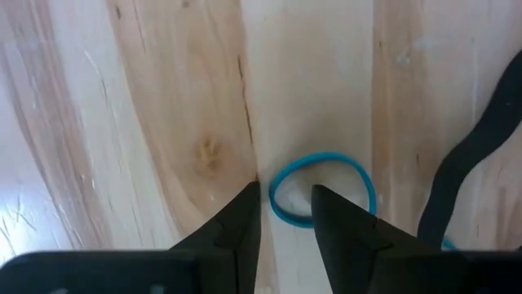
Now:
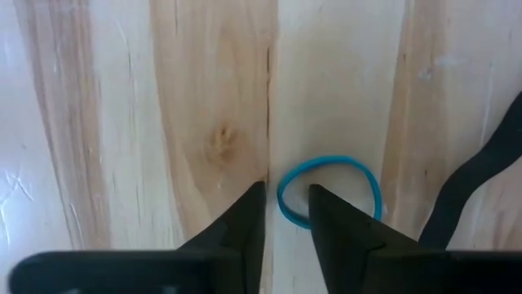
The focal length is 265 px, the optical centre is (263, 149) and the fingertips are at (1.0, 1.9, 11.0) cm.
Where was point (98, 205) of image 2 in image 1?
[99, 228]
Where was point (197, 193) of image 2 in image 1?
[192, 207]
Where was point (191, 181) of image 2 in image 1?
[183, 196]
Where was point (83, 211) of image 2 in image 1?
[86, 235]
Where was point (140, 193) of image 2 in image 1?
[137, 213]
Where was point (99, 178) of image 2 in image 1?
[95, 202]
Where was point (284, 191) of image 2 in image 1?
[275, 193]
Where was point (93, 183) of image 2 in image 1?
[90, 207]
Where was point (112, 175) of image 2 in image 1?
[107, 199]
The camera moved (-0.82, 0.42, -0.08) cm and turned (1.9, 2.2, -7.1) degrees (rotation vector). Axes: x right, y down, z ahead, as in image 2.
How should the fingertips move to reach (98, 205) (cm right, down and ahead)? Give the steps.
In image 1: (99, 228)
Lens distortion: small
Corrected for the turn = (99, 228) rotated by (-1.9, -2.2, 7.1) degrees = (73, 217)
Disparity in x = 73 - 98 = -25 px
Pixels from centre = 73 - 263 = -190 px
Depth = (focal length · move right - pixels from centre · move ahead) / disparity = (265 · (-0.82) - (-190) · (-0.08)) / (-25) = (-217.3 - 15.2) / (-25) = -232.5 / (-25) = 9.3 cm
Right of the camera = (x - centre x) · depth / focal length = (98 - 263) · 9.3 / 265 = -5.8 cm
Down from the camera = (y - centre y) · depth / focal length = (205 - 149) · 9.3 / 265 = 2.0 cm
Offset = (right, down, depth) - fingertips = (-5.8, 2.0, 9.3) - (1.0, 1.9, 11.0) = (-6.8, 0.1, -1.7) cm
Between the fingers? no
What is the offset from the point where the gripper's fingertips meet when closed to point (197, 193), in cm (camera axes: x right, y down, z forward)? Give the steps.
In image 1: (192, 207)
Lens distortion: small
Corrected for the turn = (192, 207) rotated by (-1.9, -2.2, 7.1) degrees = (173, 207)
Disparity in x = 173 - 197 = -24 px
Pixels from centre = 173 - 263 = -90 px
Depth = (focal length · move right - pixels from centre · move ahead) / disparity = (265 · (-0.82) - (-90) · (-0.08)) / (-24) = (-217.3 - 7.2) / (-24) = -224.5 / (-24) = 9.4 cm
Right of the camera = (x - centre x) · depth / focal length = (197 - 263) · 9.4 / 265 = -2.3 cm
Down from the camera = (y - centre y) · depth / focal length = (193 - 149) · 9.4 / 265 = 1.6 cm
Offset = (right, down, depth) - fingertips = (-2.3, 1.6, 9.4) - (1.0, 1.9, 11.0) = (-3.3, -0.3, -1.6) cm
Between the fingers? maybe
